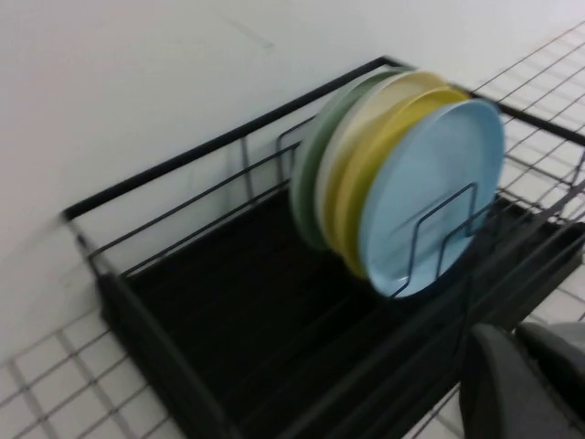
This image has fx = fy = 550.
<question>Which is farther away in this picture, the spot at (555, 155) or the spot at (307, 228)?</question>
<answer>the spot at (555, 155)</answer>
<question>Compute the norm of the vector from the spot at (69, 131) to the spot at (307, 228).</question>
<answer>around 22.9 cm</answer>
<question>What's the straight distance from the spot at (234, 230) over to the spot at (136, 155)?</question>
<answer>around 17.3 cm</answer>
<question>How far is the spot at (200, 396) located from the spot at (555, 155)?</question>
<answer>around 59.1 cm</answer>
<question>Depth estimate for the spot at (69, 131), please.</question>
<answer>around 49.1 cm</answer>
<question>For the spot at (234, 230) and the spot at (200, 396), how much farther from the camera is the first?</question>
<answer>around 32.2 cm</answer>
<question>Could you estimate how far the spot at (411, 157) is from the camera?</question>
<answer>around 47.3 cm</answer>
